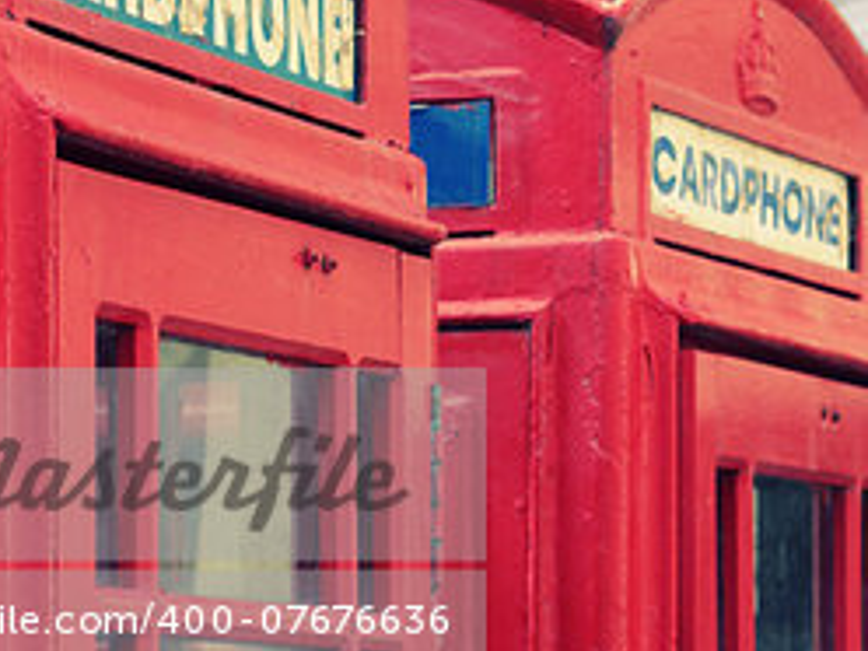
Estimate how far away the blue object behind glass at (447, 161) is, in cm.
347.7
